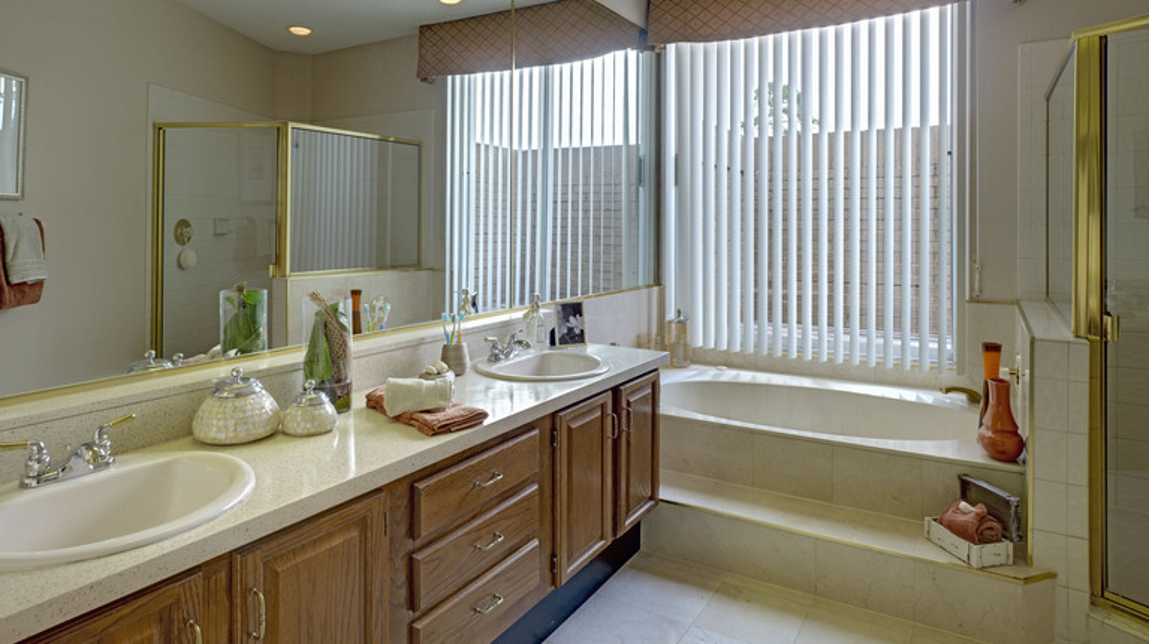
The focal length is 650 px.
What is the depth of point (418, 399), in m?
1.580
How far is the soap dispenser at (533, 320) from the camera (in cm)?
255.1
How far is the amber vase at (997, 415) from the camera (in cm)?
233.4
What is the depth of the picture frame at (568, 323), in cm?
263.3
